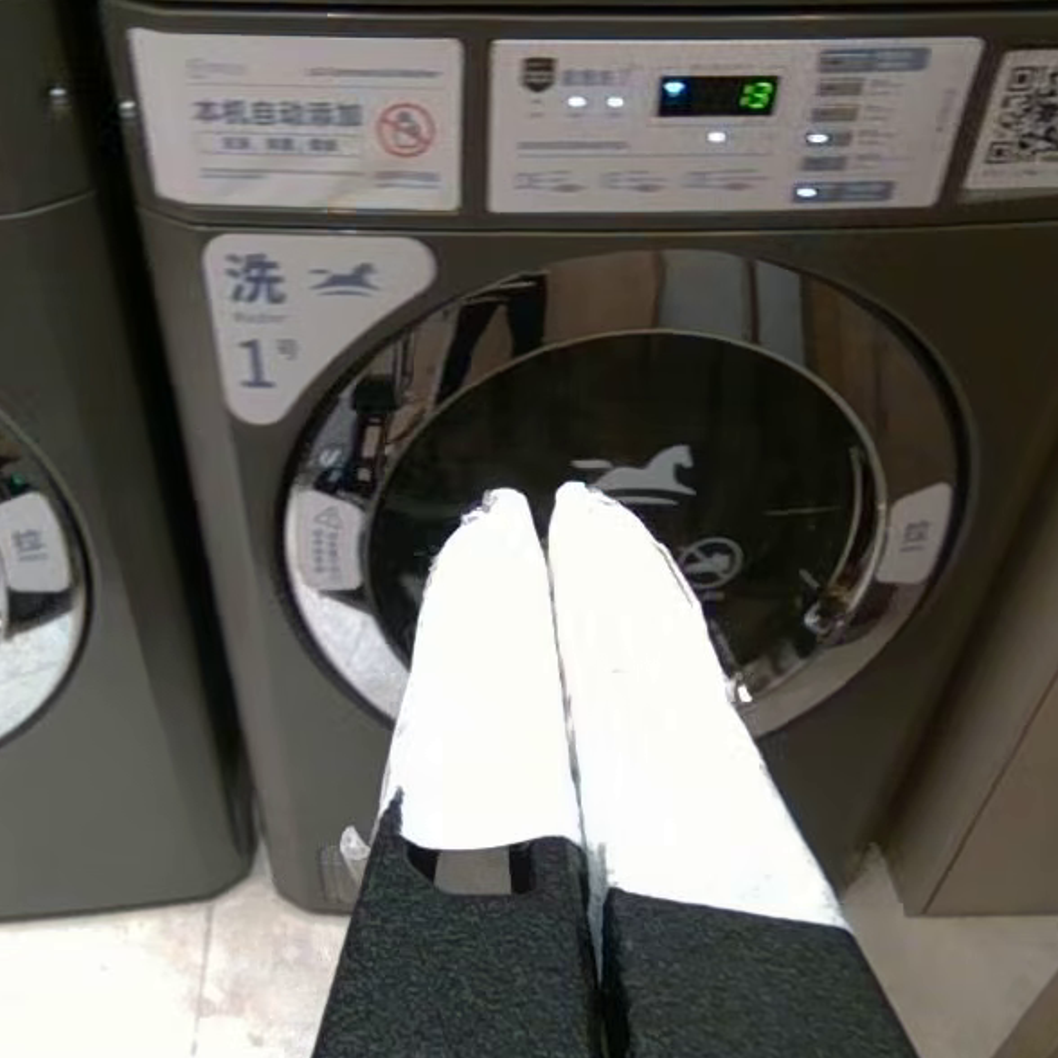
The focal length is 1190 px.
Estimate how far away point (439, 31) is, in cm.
65.4
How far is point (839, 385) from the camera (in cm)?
84.9
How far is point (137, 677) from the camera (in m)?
1.080
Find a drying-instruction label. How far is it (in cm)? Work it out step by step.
Position in the image: (286, 119)
Endpoints: (142, 116), (460, 126)
Span in pixels = sqrt((460 - 142)^2 + (126 - 116)^2) = 318 px
Physical span: about 19.0 cm
Distance from the camera = focal length * physical span / span in pixels = 1190 * 19.0 / 318 = 71.1 cm
